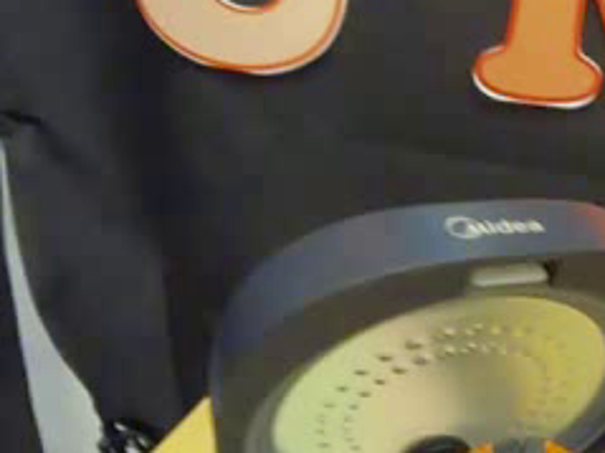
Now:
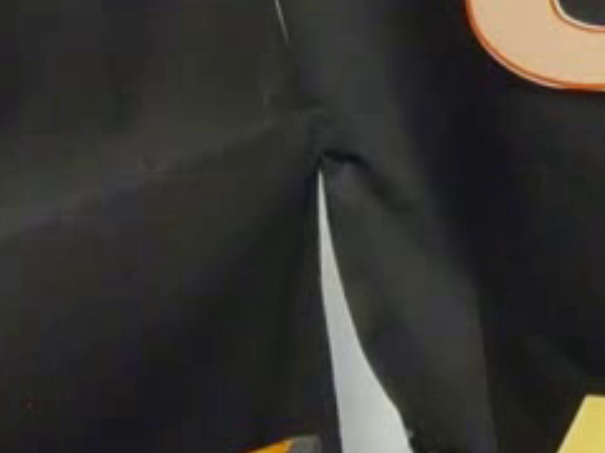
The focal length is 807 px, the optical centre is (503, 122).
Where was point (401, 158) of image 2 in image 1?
[85, 123]
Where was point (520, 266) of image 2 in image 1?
[180, 241]
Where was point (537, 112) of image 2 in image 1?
[195, 89]
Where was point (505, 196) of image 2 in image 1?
[164, 170]
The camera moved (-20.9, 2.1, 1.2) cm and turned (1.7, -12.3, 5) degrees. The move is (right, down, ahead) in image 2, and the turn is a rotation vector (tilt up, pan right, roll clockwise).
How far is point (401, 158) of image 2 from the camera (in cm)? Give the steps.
Match in image 1: (85, 123)
Lens distortion: too large to triangulate
Estimated depth ~ 103.4 cm
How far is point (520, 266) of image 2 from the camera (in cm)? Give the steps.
Match in image 1: (180, 241)
Lens distortion: too large to triangulate
Estimated depth ~ 104.5 cm
